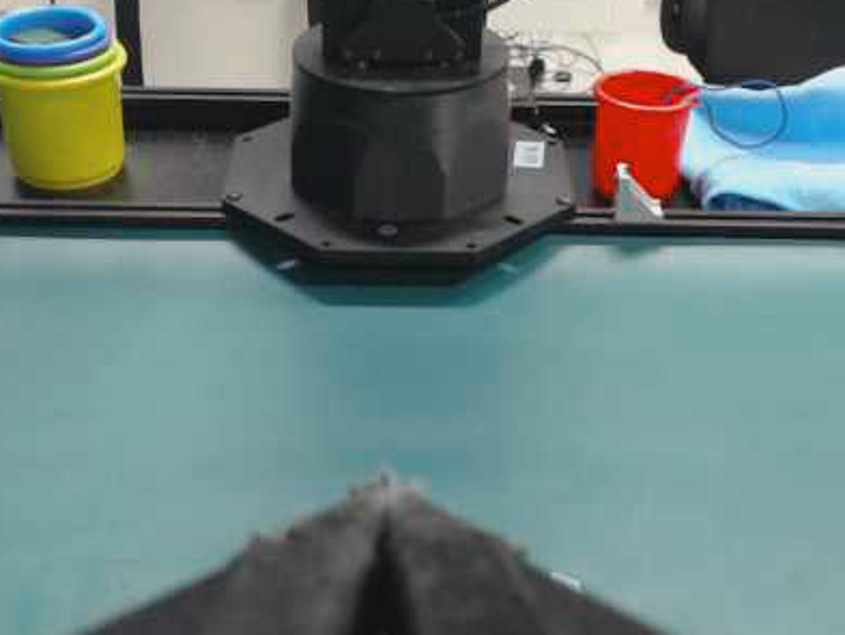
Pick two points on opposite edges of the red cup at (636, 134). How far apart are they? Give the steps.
Physical size ~ 4.7 cm
Opposite edges: (594, 133), (682, 136)
Apparent size = sqrt((682 - 594)**2 + (136 - 133)**2) = 88 px
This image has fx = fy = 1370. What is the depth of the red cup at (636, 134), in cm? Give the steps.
Distance = focal length * physical size / apparent size = 1370 * 4.7 / 88 = 73.2 cm
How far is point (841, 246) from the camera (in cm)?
72.5
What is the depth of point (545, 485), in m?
0.544
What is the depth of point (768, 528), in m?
0.522
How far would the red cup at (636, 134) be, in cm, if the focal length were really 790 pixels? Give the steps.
Distance = focal length * physical size / apparent size = 790 * 4.7 / 88 = 42.2 cm
